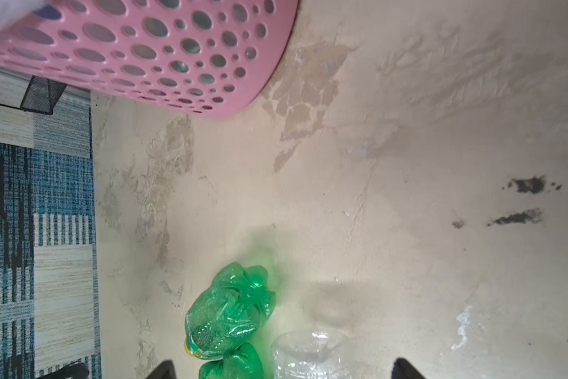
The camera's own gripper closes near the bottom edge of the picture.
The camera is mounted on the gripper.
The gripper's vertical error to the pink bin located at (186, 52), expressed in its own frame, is 10.8 cm up.
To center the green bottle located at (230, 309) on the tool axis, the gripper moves 4.0 cm to the left and 6.5 cm down.
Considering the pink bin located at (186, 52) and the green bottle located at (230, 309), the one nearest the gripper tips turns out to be the green bottle.
